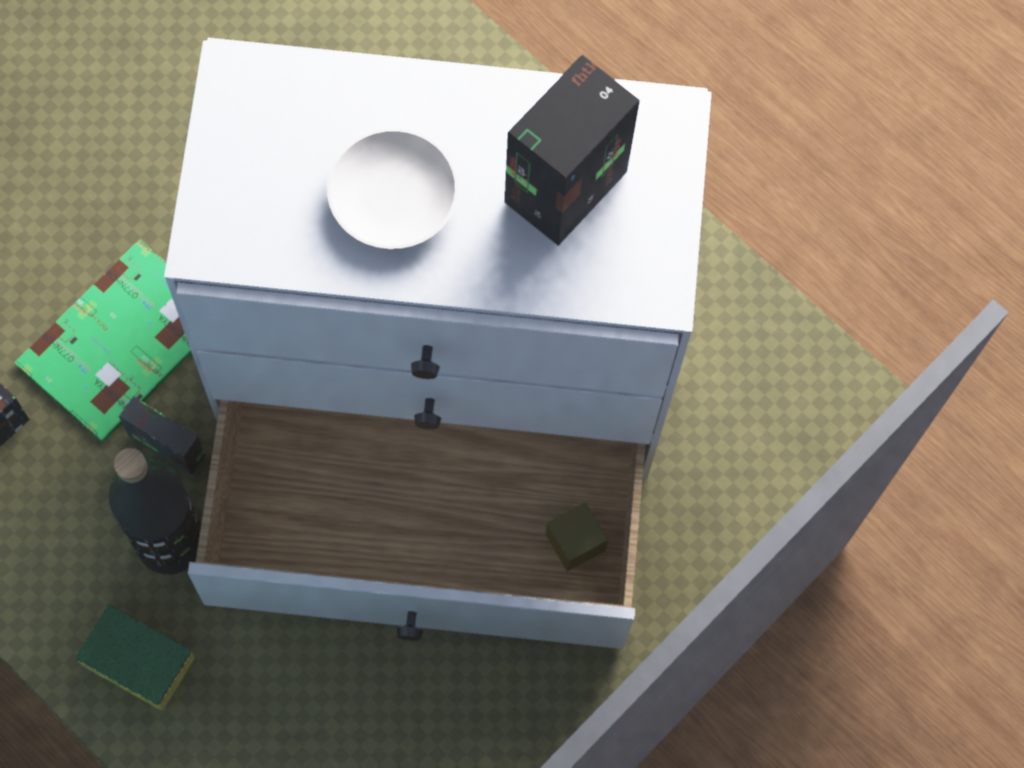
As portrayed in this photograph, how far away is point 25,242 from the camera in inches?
96.13

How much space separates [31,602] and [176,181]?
1.697ft

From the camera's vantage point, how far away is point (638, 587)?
91.68 inches

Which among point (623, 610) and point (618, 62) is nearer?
point (623, 610)

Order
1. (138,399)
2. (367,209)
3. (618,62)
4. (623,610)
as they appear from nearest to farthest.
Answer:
(367,209)
(623,610)
(138,399)
(618,62)

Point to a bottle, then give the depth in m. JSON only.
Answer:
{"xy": [154, 512], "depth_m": 2.127}

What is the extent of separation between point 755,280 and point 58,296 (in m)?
0.798

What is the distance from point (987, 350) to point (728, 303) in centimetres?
81.6

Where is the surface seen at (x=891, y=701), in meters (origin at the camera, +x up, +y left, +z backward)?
(-0.441, -0.527, -2.948)

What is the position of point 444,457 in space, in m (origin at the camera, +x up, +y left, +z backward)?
(-0.082, 0.075, -2.360)

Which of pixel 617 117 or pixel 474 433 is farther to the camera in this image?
pixel 474 433

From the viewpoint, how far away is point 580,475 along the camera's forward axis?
2357 millimetres

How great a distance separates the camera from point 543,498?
234.8cm

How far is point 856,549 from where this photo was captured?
3017mm

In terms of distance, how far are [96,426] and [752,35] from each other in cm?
136.7

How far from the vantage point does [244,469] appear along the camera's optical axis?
2.351 metres

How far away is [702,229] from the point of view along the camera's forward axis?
2.466 metres

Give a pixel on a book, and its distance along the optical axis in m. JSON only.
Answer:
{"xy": [111, 343], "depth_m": 2.393}

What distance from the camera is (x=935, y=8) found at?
3296 mm
